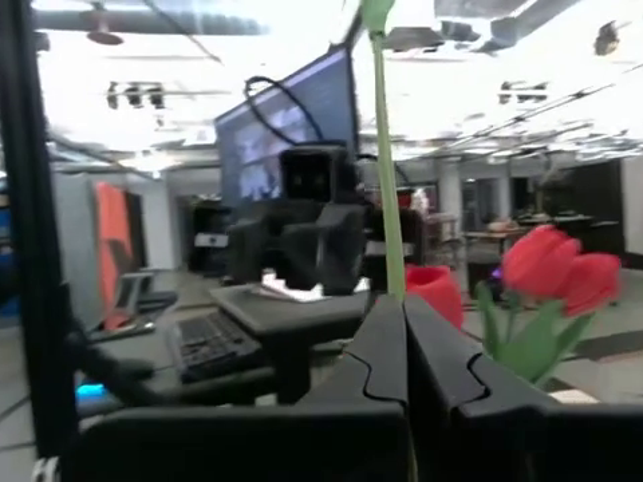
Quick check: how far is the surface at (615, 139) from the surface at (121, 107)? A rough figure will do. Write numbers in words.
seventeen feet
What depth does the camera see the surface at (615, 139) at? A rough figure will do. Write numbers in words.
fifteen feet
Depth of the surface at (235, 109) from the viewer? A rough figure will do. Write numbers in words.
four feet
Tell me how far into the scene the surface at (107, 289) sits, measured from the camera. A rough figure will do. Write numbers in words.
thirteen feet
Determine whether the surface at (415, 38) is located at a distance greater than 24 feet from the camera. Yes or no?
no
